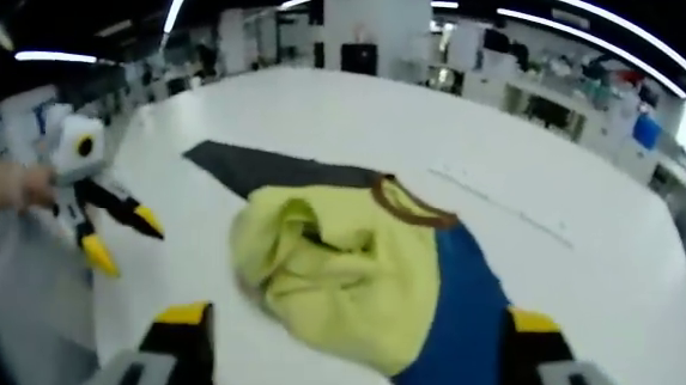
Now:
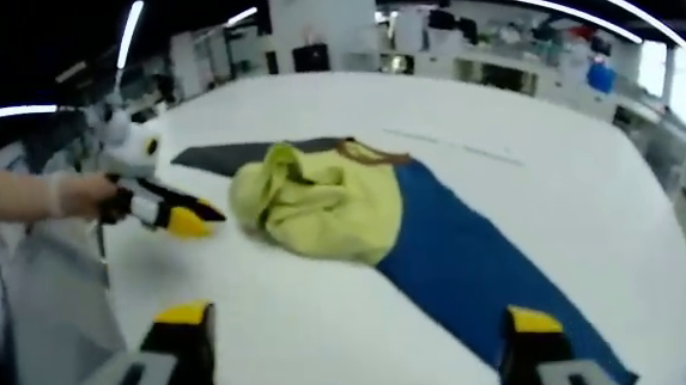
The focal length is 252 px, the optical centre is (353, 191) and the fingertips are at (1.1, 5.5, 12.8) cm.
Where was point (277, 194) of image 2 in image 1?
[284, 260]
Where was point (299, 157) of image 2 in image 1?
[320, 214]
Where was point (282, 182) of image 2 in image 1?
[293, 244]
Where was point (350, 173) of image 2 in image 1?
[382, 235]
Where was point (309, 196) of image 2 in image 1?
[325, 270]
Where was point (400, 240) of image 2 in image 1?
[426, 350]
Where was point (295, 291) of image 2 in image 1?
out of view
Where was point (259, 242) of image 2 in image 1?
[256, 308]
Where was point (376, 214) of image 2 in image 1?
[406, 299]
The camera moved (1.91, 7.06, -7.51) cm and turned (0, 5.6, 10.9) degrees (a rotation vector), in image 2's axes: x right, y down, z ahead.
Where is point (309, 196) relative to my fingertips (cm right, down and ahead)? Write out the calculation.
Same point in image 1: (325, 270)
Lens distortion: small
Corrected for the turn = (325, 270) rotated by (0, -5.6, -10.9) degrees = (316, 277)
Parallax in y = 277 - 196 = 81 px
Pixels from centre = 277 - 191 = 86 px
Depth = (focal length * move down - pixels from centre * move ahead) / parallax = (252 * 7.06 - 86 * (-7.51)) / 81 = (1779.12 - (-645.86)) / 81 = 2424.98 / 81 = 29.9 cm
Right of the camera = (x - centre x) * depth / focal length = (309 - 353) * 29.9 / 252 = -5.2 cm
Down from the camera = (y - centre y) * depth / focal length = (196 - 191) * 29.9 / 252 = 0.6 cm
From the fingertips = (right, down, depth) - fingertips = (-5.2, 0.6, 29.9) - (1.1, 5.5, 12.8) = (-6.3, -4.9, 17.1) cm
Between the fingers? no
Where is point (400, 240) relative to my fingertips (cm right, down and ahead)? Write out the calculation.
Same point in image 1: (426, 350)
Lens distortion: too large to triangulate
Estimated depth: about 26.0 cm
Right of the camera: about 5.0 cm
Down from the camera: about 5.2 cm
From the fingertips = (right, down, depth) - fingertips = (5.0, 5.2, 26.0) - (1.1, 5.5, 12.8) = (3.9, -0.3, 13.2) cm
Between the fingers? no
